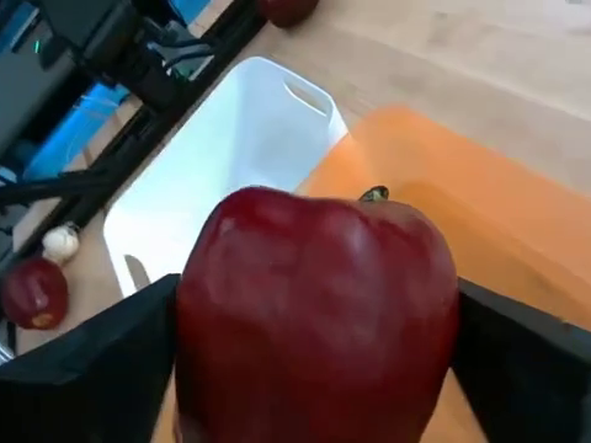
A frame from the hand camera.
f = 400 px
point column 548, row 153 depth from viewpoint	24.7 centimetres
point column 478, row 170 ↔ point column 400, row 358 distance	21.6 centimetres
relative depth point column 563, row 265 wrt point column 205, row 404	13.4 centimetres
farther of point column 112, row 390 and point column 15, row 233	Point column 15, row 233
point column 400, row 358 range from camera	7.7 centimetres
point column 112, row 390 distance from point column 548, row 153	26.7 centimetres
measured depth of point column 478, row 170	26.1 centimetres
